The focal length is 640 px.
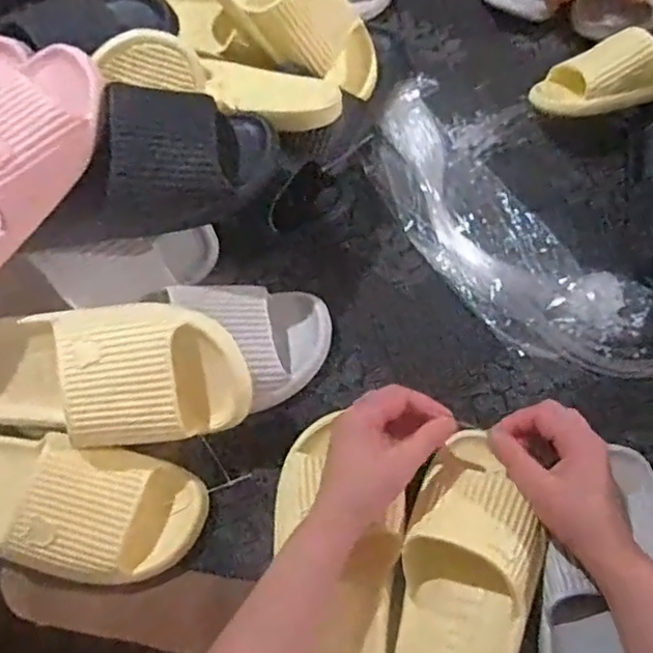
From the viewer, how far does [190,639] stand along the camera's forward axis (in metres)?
0.565

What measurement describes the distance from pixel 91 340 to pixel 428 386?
0.965 ft

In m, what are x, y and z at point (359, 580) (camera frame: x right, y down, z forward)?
(0.025, 0.196, 0.475)

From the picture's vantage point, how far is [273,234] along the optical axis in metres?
0.637

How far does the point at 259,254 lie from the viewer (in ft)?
2.122

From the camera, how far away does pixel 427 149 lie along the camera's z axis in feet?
2.385

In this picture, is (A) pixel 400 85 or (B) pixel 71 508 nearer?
(B) pixel 71 508

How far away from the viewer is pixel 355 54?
2.374 feet

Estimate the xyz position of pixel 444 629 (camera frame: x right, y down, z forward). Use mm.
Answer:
(90, 232, 464)

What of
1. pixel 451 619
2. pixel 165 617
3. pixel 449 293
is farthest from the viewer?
pixel 449 293

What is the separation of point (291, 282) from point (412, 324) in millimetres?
131

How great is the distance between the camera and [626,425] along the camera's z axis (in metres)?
0.559

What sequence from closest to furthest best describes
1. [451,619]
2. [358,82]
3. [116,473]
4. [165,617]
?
[451,619], [116,473], [165,617], [358,82]

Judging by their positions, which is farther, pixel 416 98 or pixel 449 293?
pixel 416 98

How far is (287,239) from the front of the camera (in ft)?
2.090

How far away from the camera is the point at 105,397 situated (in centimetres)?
49.6

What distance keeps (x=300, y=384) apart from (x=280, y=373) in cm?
2.1

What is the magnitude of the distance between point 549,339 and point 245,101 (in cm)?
36.6

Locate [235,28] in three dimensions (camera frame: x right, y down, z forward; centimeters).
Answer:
(-9.4, -31.4, 72.1)

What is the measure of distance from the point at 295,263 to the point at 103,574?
33.1 centimetres

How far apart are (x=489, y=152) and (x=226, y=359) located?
40.0 cm

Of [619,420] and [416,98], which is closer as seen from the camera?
[619,420]

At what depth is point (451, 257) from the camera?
0.653 m
